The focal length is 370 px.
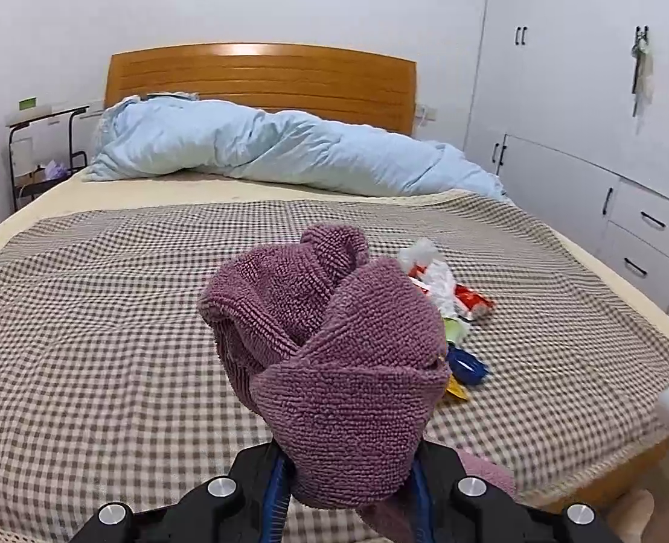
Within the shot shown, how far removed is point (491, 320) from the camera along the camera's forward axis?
0.531 metres

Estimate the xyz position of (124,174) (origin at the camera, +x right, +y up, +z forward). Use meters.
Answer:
(-0.757, 0.376, 1.168)

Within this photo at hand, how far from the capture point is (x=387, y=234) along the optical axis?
2.665 feet

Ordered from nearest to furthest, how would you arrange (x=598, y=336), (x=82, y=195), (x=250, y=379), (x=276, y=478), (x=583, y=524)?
(x=583, y=524), (x=276, y=478), (x=250, y=379), (x=598, y=336), (x=82, y=195)

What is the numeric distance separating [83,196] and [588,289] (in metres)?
1.432

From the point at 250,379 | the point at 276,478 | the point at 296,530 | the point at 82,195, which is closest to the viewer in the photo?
the point at 276,478

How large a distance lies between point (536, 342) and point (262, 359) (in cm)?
49.9

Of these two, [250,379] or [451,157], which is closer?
[250,379]

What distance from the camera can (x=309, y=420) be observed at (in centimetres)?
8.9

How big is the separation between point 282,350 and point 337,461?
3.4cm

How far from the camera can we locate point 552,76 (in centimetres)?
146.5

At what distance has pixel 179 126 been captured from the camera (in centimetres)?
113.6

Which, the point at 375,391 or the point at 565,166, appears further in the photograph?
the point at 565,166

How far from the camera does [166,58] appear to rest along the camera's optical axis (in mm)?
1661

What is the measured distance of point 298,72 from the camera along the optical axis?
73.83 inches

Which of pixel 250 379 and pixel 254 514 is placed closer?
pixel 254 514

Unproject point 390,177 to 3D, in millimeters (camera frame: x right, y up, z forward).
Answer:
(162, 280, 1069)

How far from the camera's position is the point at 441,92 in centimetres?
214.9

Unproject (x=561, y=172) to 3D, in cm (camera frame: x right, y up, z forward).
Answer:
(107.5, 51.8, 151.2)

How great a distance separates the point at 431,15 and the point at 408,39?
0.256 meters

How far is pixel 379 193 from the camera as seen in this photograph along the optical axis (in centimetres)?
108.2

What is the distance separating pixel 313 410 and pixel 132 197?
1.098m

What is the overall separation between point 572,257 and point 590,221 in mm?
751
